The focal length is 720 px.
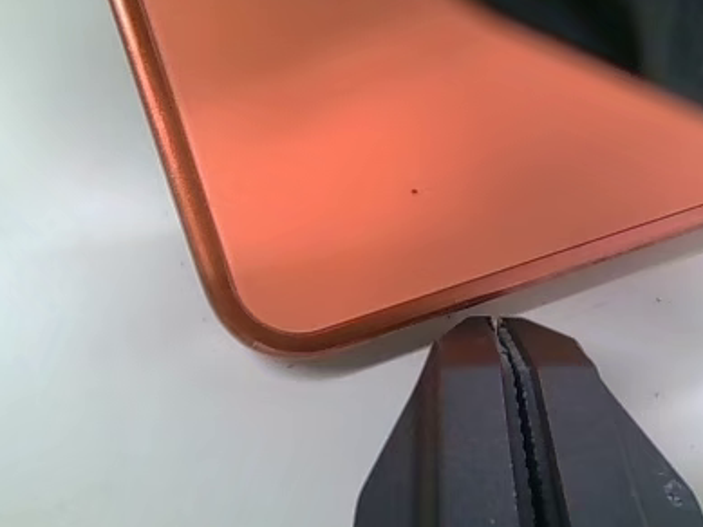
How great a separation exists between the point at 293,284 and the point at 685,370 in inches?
2.42

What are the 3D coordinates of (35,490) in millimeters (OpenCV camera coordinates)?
(-41, 30, 97)

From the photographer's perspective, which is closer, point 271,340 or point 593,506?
point 593,506

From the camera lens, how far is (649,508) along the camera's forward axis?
0.060 meters

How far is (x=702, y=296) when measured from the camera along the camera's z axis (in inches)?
4.29

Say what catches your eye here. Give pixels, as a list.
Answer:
- phone [459, 132]

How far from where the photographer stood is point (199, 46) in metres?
0.091

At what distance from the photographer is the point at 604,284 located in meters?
0.107

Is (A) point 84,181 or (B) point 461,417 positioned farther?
(A) point 84,181

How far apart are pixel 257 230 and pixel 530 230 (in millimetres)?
36

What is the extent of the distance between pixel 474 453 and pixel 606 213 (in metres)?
0.048

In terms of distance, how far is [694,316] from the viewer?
0.354ft

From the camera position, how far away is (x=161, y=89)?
0.092 m

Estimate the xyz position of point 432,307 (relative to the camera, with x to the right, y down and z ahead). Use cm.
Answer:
(1.1, 0.6, 9.6)

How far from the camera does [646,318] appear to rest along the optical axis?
0.107 meters

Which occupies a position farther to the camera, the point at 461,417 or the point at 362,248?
the point at 362,248

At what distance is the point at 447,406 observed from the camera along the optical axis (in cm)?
7.0

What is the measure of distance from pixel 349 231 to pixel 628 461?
0.046 meters
